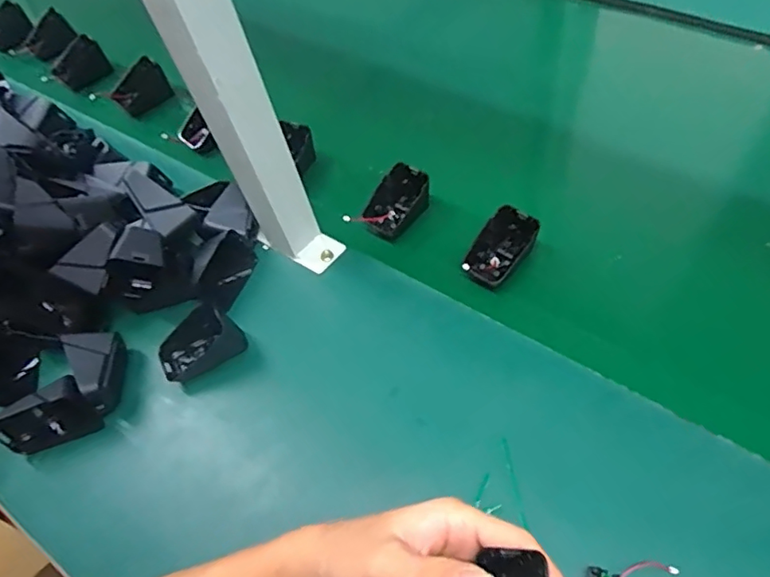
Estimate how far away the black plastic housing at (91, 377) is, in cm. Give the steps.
Endpoints: (103, 332), (103, 415)
Real size ≈ 7.1 cm
Size in pixels = 415 − 332 = 83 px
Focal length ≈ 530 px
Distance from the camera = focal length × real size ÷ size in pixels = 530 × 7.1 ÷ 83 = 45.3 cm
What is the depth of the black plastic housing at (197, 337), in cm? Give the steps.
Endpoints: (230, 318), (168, 380)
Real size ≈ 7.7 cm
Size in pixels = √((230 − 168)² + (380 − 318)²) = 88 px
Distance from the camera = focal length × real size ÷ size in pixels = 530 × 7.7 ÷ 88 = 46.4 cm
